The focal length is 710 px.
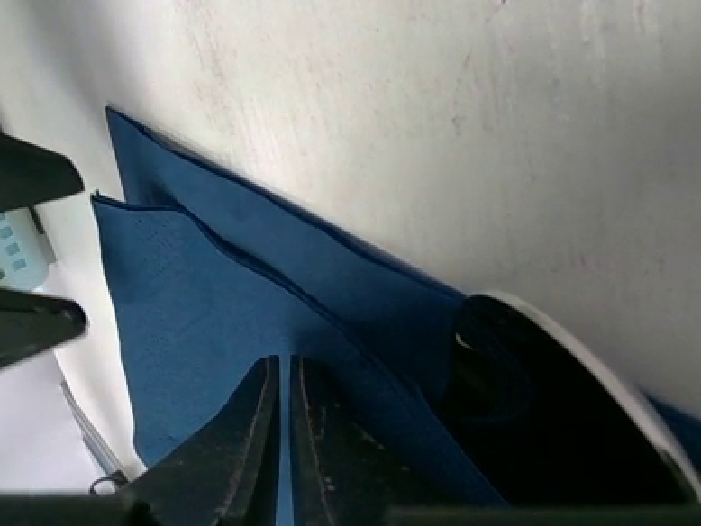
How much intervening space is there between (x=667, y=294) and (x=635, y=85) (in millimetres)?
22

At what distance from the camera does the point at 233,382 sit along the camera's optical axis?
7.25 inches

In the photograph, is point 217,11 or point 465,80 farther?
point 217,11

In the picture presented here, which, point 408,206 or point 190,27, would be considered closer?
point 408,206

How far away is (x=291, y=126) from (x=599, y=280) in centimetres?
6.5

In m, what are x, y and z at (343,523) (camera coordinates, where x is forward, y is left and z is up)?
(0.067, 0.001, -0.025)

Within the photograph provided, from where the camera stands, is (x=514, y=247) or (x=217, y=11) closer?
(x=514, y=247)

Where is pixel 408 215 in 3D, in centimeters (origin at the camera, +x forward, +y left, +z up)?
(10.8, -0.8, 0.8)

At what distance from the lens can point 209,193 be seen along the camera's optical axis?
0.525 ft

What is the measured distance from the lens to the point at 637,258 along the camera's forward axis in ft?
0.26

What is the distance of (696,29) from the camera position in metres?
0.06

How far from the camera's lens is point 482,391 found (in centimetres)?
10.5

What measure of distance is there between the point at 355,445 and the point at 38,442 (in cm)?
81.4

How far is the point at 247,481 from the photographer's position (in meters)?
0.08

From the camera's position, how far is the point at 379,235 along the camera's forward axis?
117mm

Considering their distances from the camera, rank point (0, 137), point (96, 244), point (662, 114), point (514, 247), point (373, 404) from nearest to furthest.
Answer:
point (662, 114), point (514, 247), point (373, 404), point (0, 137), point (96, 244)

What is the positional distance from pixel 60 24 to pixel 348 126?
0.15 metres

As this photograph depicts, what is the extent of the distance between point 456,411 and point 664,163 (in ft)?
0.18

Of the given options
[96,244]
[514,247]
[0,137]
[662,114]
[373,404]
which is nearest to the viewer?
[662,114]

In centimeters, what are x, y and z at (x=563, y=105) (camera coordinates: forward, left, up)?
(7.8, -2.3, 1.7)

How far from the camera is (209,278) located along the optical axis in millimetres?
172

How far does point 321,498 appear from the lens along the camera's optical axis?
79mm

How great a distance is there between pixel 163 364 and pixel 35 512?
19.5 centimetres
